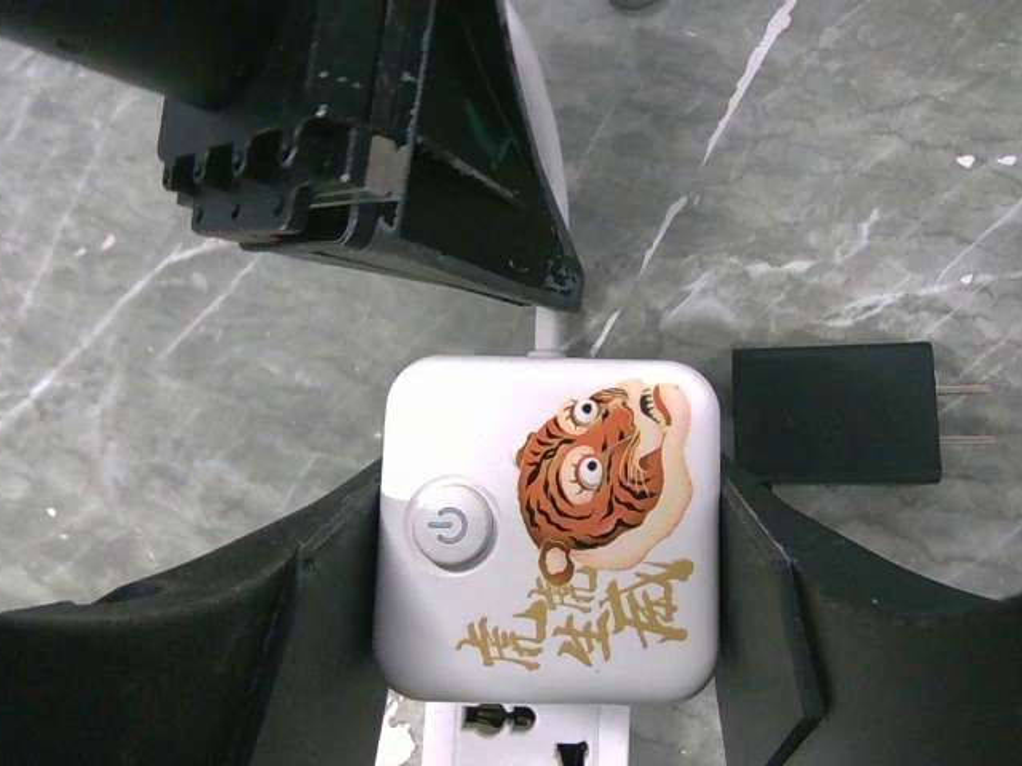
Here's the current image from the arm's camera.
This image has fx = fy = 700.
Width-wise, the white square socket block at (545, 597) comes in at 2.1in.
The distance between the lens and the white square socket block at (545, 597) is 4.3in.
